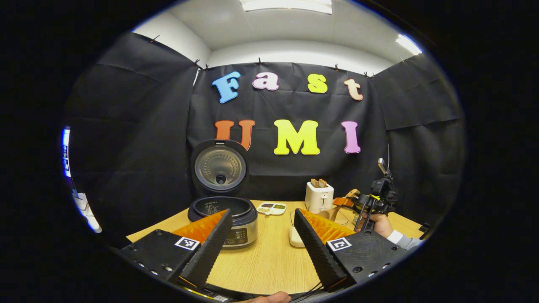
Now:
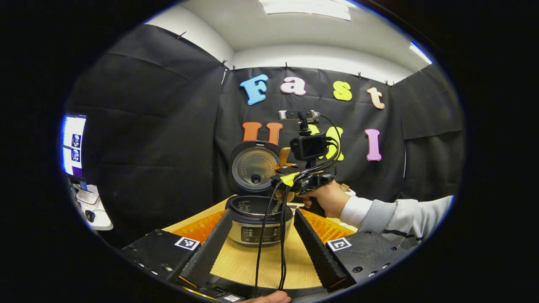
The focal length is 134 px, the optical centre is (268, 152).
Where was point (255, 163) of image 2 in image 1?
[218, 163]
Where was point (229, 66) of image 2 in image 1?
[202, 65]
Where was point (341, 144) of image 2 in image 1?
[316, 137]
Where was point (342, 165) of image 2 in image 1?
[318, 159]
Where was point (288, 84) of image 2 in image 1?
[260, 80]
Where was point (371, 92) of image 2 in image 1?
[348, 83]
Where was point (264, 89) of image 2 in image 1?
[236, 86]
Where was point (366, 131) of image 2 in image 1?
[343, 123]
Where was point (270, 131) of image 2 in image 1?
[242, 129]
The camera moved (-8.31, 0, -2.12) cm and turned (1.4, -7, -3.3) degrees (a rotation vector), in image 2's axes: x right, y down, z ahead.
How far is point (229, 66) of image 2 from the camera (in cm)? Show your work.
In image 1: (202, 65)
Lens distortion: too large to triangulate
Depth by eye ≈ 124.1 cm
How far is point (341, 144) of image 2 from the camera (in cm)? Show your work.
In image 1: (316, 137)
Lens distortion: too large to triangulate
Depth by eye ≈ 89.5 cm
